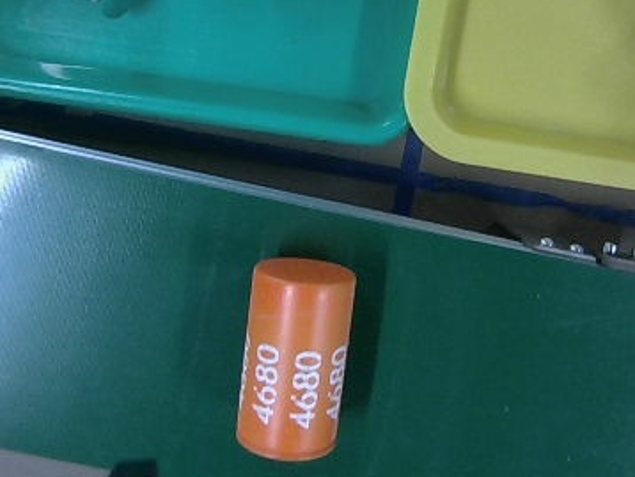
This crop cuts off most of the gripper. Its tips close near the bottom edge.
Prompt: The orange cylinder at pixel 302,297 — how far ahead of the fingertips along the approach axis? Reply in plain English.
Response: 197 mm.

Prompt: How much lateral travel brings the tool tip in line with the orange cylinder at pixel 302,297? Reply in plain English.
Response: About 31 mm to the left.

